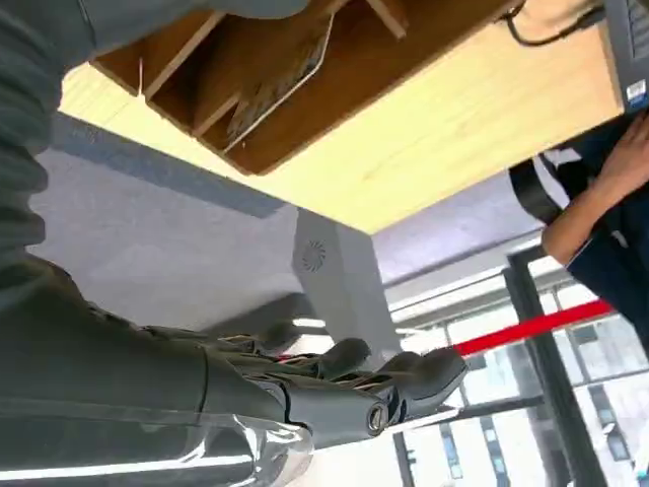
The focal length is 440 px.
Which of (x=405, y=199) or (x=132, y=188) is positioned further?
(x=132, y=188)

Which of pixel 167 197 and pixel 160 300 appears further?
pixel 160 300

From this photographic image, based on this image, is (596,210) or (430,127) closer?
(430,127)

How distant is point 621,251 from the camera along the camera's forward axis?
2.798 feet

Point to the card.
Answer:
[285, 77]

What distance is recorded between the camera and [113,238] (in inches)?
82.90

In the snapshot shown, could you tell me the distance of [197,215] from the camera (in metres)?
2.025

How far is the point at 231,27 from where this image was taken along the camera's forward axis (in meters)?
0.206

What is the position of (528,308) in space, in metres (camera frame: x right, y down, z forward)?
(1.533, 0.490, 3.196)

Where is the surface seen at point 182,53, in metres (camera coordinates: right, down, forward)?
(-0.057, -0.077, 0.179)

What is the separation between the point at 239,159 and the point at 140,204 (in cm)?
181.5

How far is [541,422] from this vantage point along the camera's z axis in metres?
3.293

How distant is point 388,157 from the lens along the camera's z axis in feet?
1.553

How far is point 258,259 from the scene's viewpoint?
2611mm

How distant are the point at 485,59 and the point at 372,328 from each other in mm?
970

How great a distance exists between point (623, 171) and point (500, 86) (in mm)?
505

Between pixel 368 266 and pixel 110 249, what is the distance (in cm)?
141.8

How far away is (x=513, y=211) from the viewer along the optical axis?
2.656 meters
